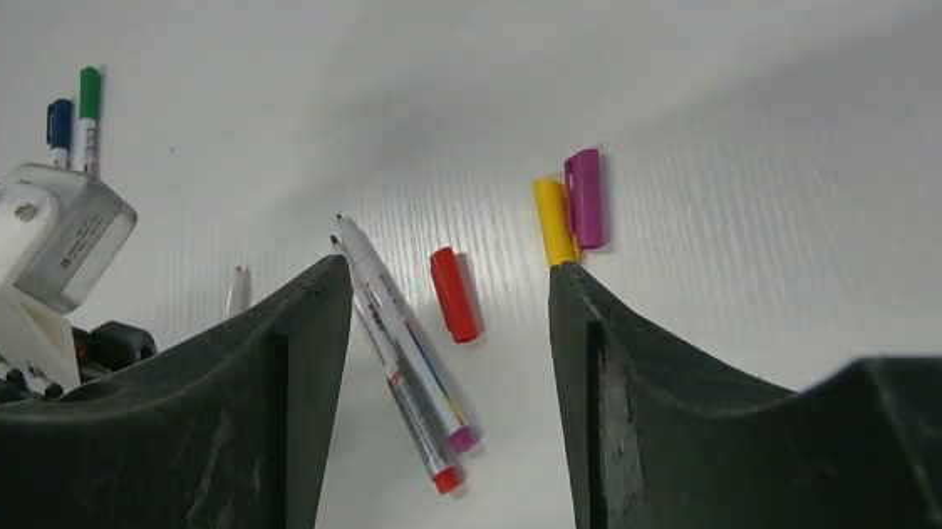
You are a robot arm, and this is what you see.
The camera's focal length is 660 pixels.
Would denying that the green cap at pixel (87, 79) is to the right of the yellow cap at pixel (553, 196) be a mistake?
Answer:
No.
If you index the photo as a matrix with rows counted from the top, does the green cap at pixel (87, 79) sit in an earlier row than the magenta cap at pixel (584, 164)?
Answer:
Yes.
After turning this image a quarter turn clockwise, is the green cap at pixel (87, 79) below or above the yellow cap at pixel (553, 196)?
Answer:
Above.
Plotting raw top-origin pixel (x, y) centers on a standard y-up chart, which point sits nearer the chart's bottom, the green cap at pixel (87, 79) or the red cap at pixel (450, 285)?
Answer:
The green cap.
